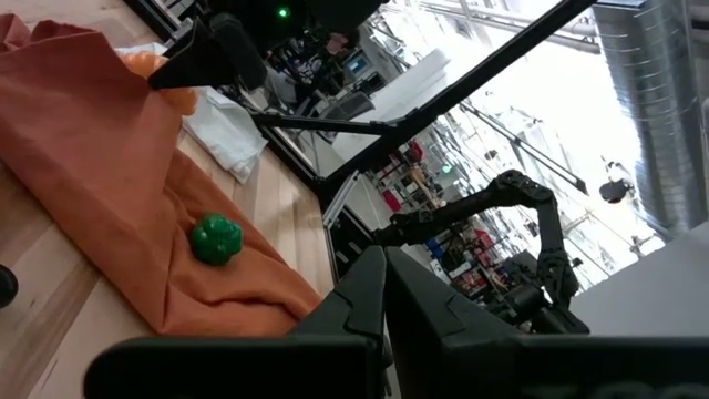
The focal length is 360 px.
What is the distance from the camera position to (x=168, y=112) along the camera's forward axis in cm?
33.7

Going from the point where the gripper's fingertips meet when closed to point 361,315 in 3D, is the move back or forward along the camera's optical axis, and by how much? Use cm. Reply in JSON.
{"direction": "back", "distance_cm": 4.5}

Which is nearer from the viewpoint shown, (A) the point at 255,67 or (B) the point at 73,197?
(B) the point at 73,197

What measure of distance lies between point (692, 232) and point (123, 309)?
411.0 cm

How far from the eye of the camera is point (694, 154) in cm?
261.7

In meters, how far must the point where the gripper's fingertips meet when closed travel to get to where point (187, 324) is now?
0.227

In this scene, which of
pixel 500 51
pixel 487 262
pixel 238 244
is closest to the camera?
pixel 238 244

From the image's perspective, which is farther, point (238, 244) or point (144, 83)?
point (238, 244)

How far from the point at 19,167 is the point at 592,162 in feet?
14.416

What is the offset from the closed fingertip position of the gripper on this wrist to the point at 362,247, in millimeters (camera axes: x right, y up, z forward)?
(7, -105, 888)

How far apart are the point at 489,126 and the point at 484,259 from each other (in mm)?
1677

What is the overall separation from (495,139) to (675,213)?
80.05 inches

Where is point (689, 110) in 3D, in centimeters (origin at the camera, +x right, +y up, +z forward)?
(227.9, 63.3, 243.1)

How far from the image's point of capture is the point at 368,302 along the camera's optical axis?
0.230ft

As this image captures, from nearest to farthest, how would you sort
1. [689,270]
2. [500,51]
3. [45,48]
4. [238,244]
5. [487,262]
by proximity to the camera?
1. [45,48]
2. [238,244]
3. [500,51]
4. [689,270]
5. [487,262]

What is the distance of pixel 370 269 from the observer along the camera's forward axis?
0.286 feet

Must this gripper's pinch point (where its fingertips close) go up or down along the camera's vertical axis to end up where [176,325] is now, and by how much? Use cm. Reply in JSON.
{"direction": "down", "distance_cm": 7.4}

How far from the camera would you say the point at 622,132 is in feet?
9.173

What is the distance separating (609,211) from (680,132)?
1.389 m

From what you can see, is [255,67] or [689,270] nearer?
[255,67]

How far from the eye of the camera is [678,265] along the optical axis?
2975mm

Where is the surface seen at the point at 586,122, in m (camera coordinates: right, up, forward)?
(2.248, 0.785, 3.479)

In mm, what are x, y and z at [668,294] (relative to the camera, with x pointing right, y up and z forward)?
(2574, -755, 2929)

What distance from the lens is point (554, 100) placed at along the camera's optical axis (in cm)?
374.8

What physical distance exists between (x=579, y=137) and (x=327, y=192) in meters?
3.757

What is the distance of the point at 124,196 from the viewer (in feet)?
0.898

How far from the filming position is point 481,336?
0.057 metres
